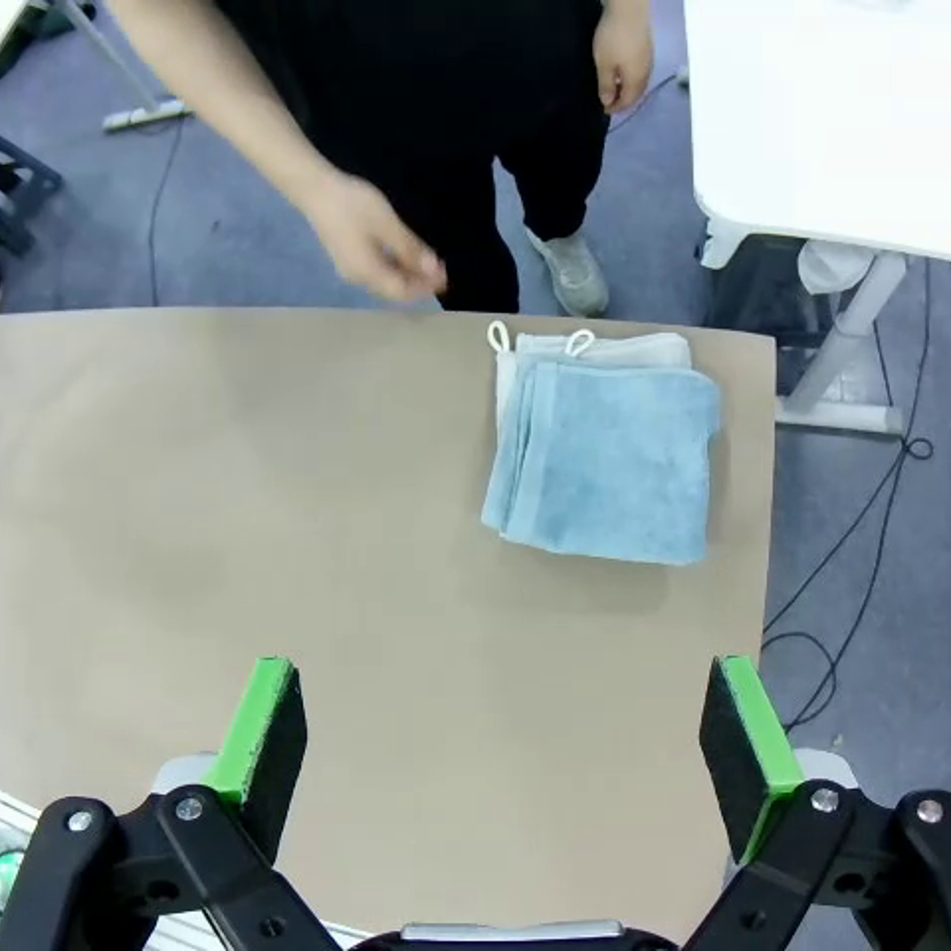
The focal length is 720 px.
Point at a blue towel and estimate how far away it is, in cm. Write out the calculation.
Position in the image: (603, 464)
Endpoints: (498, 446), (708, 470)
Size in pixels = √((708 − 498)² + (470 − 446)²) = 211 px
Actual size ≈ 17.9 cm
Depth = focal length × actual size / size in pixels = 720 × 17.9 / 211 = 61.1 cm
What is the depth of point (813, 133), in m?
0.68
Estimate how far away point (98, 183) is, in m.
2.06
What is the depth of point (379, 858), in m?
0.59
